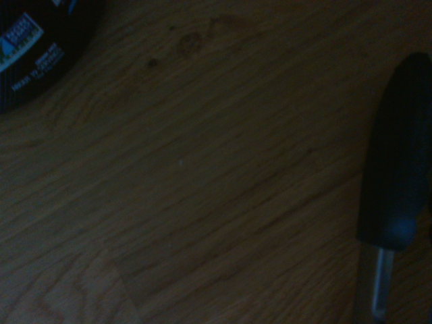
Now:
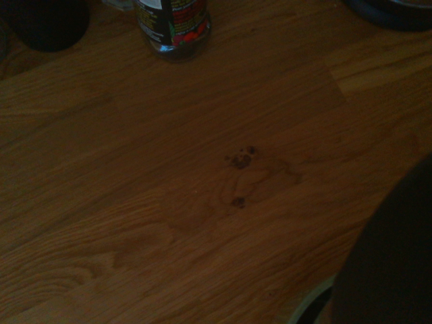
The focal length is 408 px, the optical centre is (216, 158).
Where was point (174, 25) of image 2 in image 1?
out of view
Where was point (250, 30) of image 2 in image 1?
out of view
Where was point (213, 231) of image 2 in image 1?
out of view
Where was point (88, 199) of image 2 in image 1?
out of view
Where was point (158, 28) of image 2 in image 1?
out of view
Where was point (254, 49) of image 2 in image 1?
out of view
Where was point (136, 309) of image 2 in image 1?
out of view
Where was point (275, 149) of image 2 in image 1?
out of view
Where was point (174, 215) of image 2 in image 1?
out of view
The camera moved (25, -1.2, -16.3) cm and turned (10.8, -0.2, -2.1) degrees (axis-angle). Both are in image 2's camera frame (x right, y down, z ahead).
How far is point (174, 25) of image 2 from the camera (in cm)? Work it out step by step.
Match in image 1: out of view, so can't triangulate
Depth ≈ 35.6 cm
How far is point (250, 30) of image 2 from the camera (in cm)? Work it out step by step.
Match in image 1: out of view, so can't triangulate
Depth ≈ 40.5 cm
